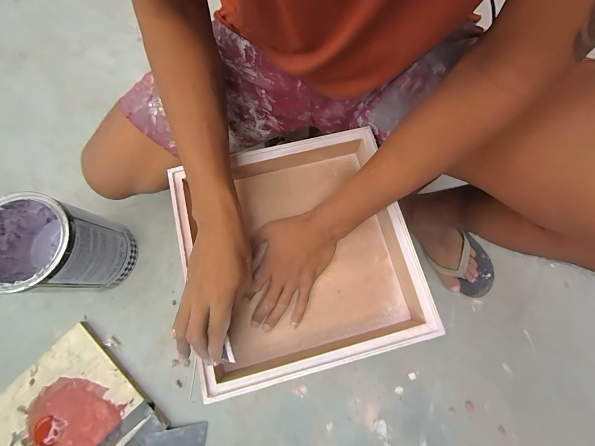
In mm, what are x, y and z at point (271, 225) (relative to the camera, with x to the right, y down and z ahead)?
(-37, 3, 388)

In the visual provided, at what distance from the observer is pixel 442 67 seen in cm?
31.3

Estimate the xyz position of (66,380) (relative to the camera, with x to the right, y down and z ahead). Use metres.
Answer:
(-0.464, 0.317, 0.536)

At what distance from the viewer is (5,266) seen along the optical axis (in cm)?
47.5

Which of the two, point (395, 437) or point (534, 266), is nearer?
point (395, 437)

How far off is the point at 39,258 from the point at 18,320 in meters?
0.20

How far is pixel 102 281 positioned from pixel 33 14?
0.81m

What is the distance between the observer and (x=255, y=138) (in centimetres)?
45.6

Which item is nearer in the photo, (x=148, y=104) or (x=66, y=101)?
(x=148, y=104)

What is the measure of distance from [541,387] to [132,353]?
0.88 metres

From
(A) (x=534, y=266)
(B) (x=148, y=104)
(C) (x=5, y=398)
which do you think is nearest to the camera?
(B) (x=148, y=104)

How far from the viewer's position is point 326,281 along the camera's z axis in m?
0.40

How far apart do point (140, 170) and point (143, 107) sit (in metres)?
0.10

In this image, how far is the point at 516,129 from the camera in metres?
0.23

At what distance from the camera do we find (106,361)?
0.55m

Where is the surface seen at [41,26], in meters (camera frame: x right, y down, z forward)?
(-0.707, -0.544, 0.736)

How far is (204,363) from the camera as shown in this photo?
1.072ft

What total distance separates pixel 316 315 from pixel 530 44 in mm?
358

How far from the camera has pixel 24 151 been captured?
27.35 inches

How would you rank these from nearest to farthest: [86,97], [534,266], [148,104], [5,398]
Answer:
1. [148,104]
2. [5,398]
3. [534,266]
4. [86,97]

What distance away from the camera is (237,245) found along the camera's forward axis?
31.4 cm

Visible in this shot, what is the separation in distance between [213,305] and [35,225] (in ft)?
1.60

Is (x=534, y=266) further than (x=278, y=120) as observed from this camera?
Yes
